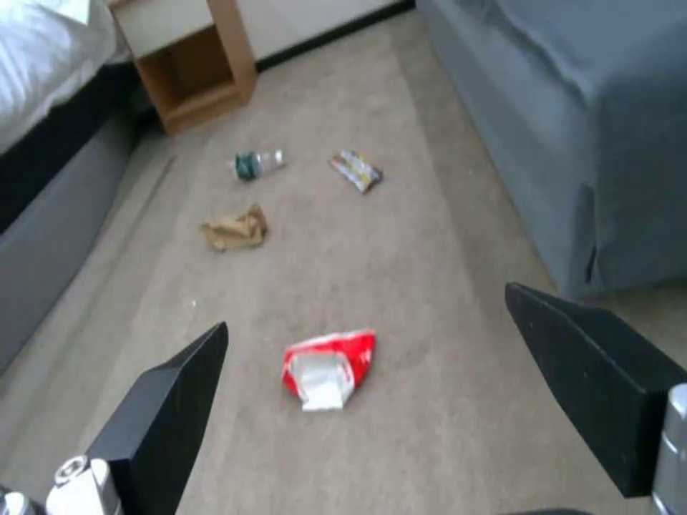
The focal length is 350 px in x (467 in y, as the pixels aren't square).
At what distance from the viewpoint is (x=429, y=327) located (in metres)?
0.588

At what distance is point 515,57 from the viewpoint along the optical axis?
0.478m

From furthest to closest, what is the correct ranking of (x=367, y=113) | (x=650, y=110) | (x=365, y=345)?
1. (x=367, y=113)
2. (x=365, y=345)
3. (x=650, y=110)

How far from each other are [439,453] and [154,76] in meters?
1.630

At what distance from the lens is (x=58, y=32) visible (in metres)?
1.125

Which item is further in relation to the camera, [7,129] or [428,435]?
[7,129]

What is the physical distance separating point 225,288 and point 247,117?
2.649 feet

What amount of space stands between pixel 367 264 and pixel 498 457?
14.26 inches

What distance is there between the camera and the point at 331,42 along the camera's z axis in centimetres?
172.5

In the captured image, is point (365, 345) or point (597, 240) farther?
point (365, 345)

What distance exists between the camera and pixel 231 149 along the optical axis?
129.5 centimetres

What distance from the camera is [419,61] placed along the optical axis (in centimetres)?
126.2

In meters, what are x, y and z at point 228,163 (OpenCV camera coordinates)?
(-0.402, -0.234, 1.235)

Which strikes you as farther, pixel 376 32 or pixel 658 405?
pixel 376 32

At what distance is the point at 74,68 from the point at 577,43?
1.430 m

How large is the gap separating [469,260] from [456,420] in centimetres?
24.5

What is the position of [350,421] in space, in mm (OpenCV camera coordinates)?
(11, 192, 530)

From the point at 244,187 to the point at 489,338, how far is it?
2.631ft

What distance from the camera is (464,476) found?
17.40 inches

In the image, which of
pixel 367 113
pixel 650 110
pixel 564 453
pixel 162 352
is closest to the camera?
pixel 650 110

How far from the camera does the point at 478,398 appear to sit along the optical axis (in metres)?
0.494

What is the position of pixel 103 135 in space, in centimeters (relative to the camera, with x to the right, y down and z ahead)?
(-94.9, -34.6, 138.1)

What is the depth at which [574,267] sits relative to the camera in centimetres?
48.2
